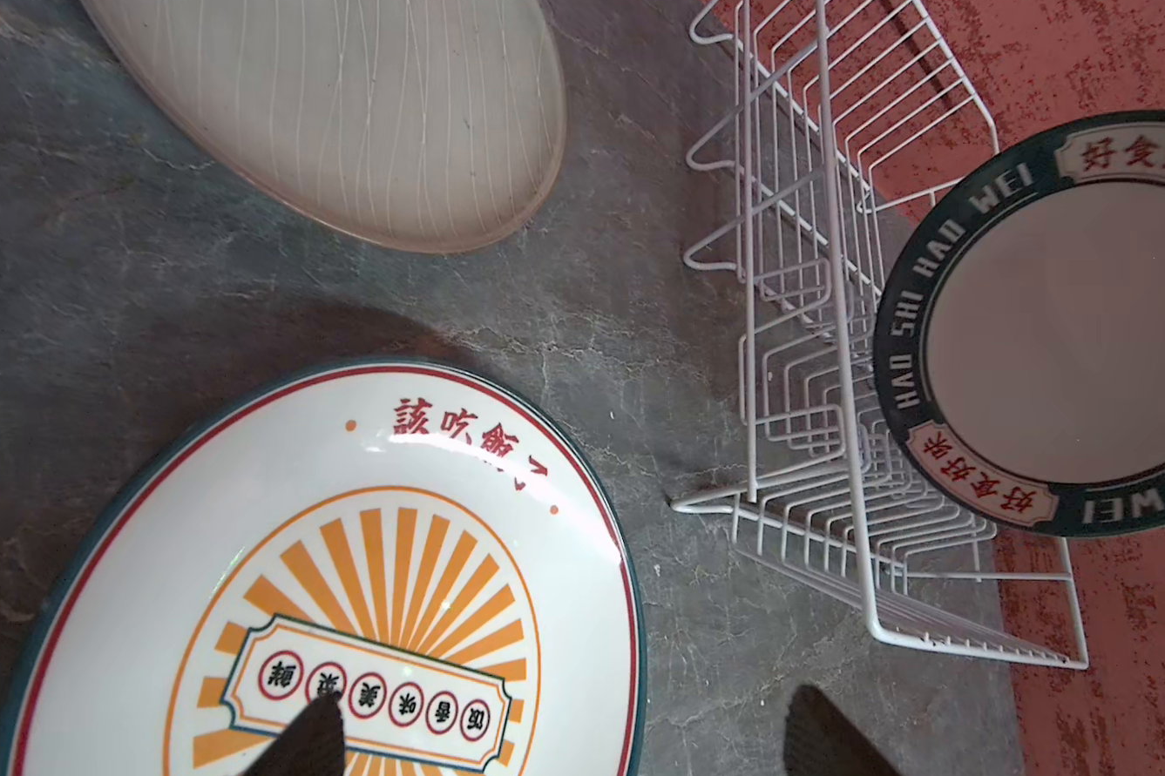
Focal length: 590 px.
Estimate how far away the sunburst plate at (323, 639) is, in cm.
19.1
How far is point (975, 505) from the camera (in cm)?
29.6
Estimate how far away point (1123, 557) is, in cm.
64.5
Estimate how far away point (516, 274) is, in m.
0.290
